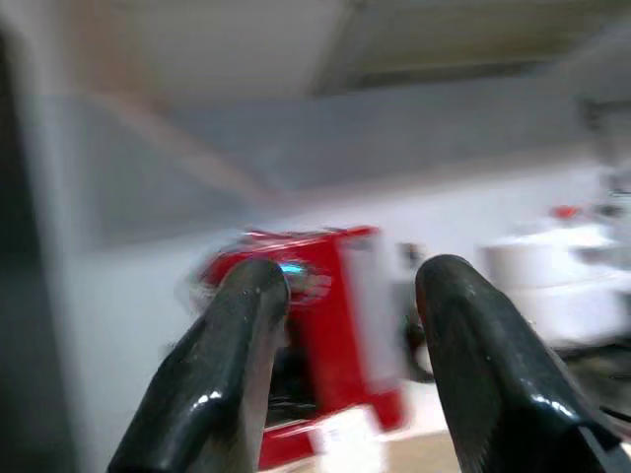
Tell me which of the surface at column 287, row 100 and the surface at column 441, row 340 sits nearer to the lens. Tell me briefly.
Closer: the surface at column 441, row 340
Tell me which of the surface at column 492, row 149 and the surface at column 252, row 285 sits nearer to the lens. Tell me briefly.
Closer: the surface at column 252, row 285
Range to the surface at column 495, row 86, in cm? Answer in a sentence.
That's 92.2cm.
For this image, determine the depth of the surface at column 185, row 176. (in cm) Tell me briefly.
Around 85.1cm.
